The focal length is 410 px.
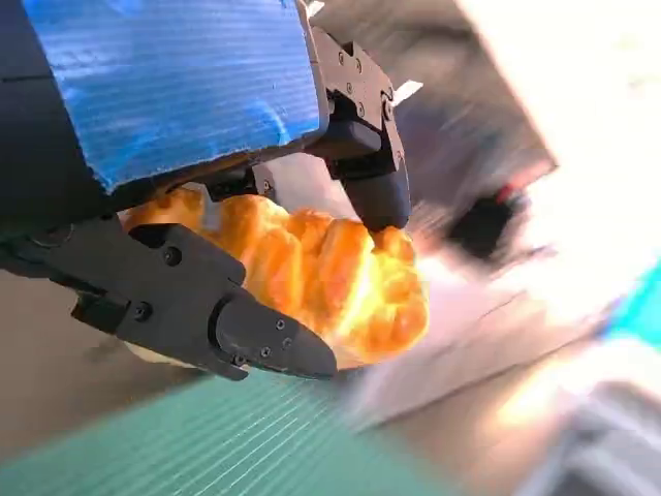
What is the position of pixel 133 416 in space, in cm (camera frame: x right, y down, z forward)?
(-13.9, 11.8, 28.6)

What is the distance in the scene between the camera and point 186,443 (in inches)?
11.19

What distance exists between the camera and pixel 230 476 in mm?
275

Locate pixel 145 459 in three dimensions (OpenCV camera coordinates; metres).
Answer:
(-0.119, 0.135, 0.259)

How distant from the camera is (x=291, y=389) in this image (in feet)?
1.294

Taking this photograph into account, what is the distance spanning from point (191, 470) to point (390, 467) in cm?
17.5

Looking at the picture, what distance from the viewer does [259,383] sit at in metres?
0.381

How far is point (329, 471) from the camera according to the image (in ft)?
1.039

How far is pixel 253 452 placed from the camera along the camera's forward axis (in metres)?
0.303

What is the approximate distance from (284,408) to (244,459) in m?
0.074

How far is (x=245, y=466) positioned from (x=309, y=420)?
86 mm

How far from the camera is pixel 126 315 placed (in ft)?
0.249

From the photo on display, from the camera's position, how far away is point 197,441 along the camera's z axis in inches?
11.43

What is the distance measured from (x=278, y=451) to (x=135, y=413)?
0.110m

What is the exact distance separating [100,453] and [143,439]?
2.8cm

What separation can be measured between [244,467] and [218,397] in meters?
0.071

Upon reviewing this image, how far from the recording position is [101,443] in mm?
256

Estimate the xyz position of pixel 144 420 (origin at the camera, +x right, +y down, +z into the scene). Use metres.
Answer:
(-0.132, 0.121, 0.287)
